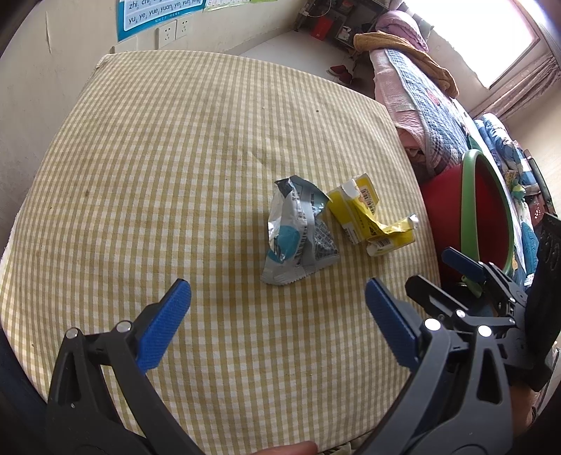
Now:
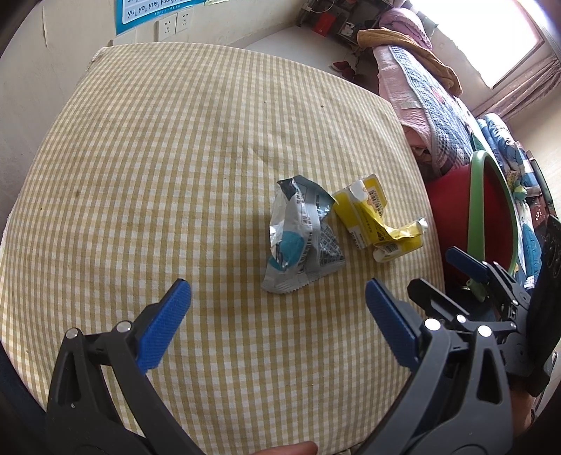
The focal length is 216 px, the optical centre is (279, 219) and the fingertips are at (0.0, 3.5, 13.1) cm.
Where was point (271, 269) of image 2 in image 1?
[270, 261]
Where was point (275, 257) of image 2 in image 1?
[273, 249]
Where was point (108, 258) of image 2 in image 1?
[117, 253]
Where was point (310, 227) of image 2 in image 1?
[305, 222]
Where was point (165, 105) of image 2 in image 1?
[169, 111]
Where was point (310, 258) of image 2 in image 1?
[306, 251]
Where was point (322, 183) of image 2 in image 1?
[317, 183]
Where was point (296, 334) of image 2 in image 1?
[294, 324]
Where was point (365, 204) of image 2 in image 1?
[357, 201]
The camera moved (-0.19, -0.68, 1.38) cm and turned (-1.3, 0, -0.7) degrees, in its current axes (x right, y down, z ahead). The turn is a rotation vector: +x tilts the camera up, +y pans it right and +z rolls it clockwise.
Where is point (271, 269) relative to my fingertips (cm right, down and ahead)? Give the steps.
Match in image 1: (270, 261)
Lens distortion: small
With the camera's turn undone = (270, 261) rotated by (1.3, 0, 0.7) degrees = (270, 256)
Disparity in y = 256 − 269 = -13 px
Pixels from centre = 256 − 219 = 37 px
Depth = (focal length × move down − pixels from centre × move ahead) / disparity = (216 × (-0.68) − 37 × 1.38) / (-13) = (-146.88 − 51.06) / (-13) = -197.94 / (-13) = 15.2 cm
Right of the camera = (x − centre x) × depth / focal length = (271 − 279) × 15.2 / 216 = -0.6 cm
Down from the camera = (y − centre y) × depth / focal length = (269 − 219) × 15.2 / 216 = 3.5 cm
From the fingertips = (right, down, depth) − fingertips = (-0.6, 3.5, 15.2) − (0.0, 3.5, 13.1) = (-0.6, 0.0, 2.1) cm
If I closed now, would that point be between the fingertips? no
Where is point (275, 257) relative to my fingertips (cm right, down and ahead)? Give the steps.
Match in image 1: (273, 249)
Lens distortion: small
With the camera's turn undone = (273, 249) rotated by (1.3, 0, 0.7) degrees = (273, 244)
Disparity in y = 244 − 257 = -13 px
Pixels from centre = 244 − 219 = 25 px
Depth = (focal length × move down − pixels from centre × move ahead) / disparity = (216 × (-0.68) − 25 × 1.38) / (-13) = (-146.88 − 34.5) / (-13) = -181.38 / (-13) = 14.0 cm
Right of the camera = (x − centre x) × depth / focal length = (275 − 279) × 14.0 / 216 = -0.3 cm
Down from the camera = (y − centre y) × depth / focal length = (257 − 219) × 14.0 / 216 = 2.5 cm
From the fingertips = (right, down, depth) − fingertips = (-0.3, 2.5, 14.0) − (0.0, 3.5, 13.1) = (-0.3, -1.0, 0.9) cm
If I closed now, would that point be between the fingertips? maybe
